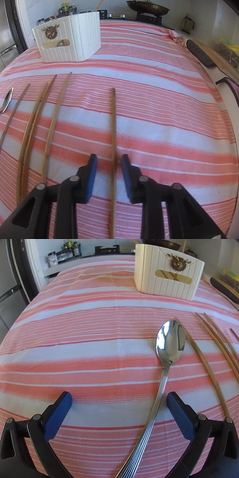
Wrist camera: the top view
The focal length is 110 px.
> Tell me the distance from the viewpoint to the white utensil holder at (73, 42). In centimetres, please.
19.3 cm
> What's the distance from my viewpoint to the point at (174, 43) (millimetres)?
404 mm
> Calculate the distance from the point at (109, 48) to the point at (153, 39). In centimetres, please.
25.1 cm
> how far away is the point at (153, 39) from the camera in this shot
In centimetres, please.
38.9 cm
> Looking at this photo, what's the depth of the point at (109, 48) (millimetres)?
285 mm
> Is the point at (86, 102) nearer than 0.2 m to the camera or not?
yes
